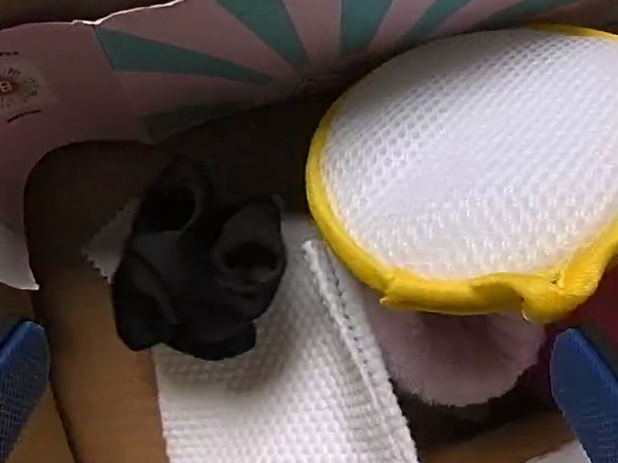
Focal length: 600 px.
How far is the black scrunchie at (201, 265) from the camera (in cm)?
17.0
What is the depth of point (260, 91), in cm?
21.0
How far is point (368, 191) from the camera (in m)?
0.154
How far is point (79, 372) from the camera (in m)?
0.200
